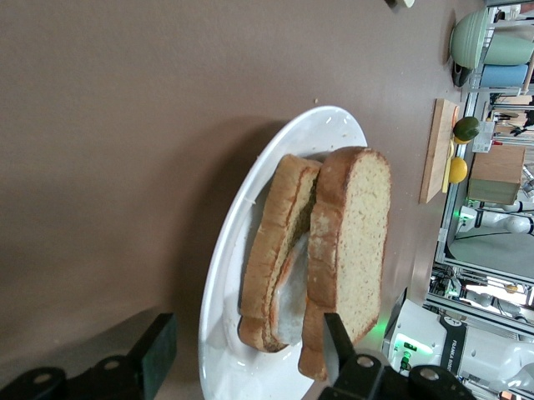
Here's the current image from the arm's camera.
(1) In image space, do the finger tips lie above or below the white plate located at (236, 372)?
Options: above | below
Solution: above
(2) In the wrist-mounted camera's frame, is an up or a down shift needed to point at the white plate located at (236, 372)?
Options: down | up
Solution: down
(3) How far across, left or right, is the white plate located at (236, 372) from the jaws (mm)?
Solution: left 9mm
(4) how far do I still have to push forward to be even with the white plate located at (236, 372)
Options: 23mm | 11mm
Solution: 23mm
